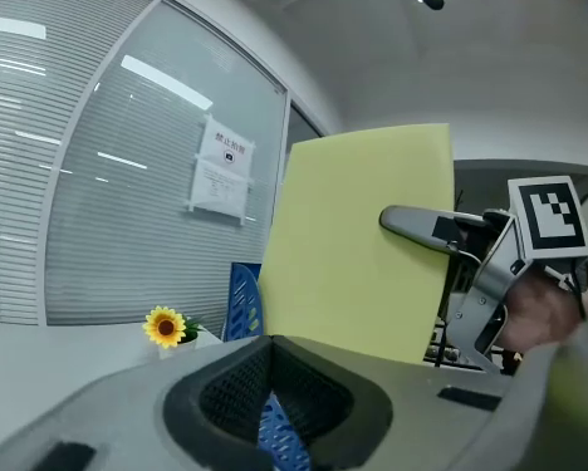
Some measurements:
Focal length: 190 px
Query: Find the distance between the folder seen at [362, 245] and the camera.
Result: around 0.208 meters
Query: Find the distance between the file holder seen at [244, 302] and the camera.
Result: around 0.287 meters
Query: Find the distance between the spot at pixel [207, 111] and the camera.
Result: around 0.809 meters
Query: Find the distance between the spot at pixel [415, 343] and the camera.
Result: around 0.145 meters
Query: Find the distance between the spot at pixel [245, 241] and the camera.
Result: around 1.053 meters
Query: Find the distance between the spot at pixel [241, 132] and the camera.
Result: around 0.998 meters
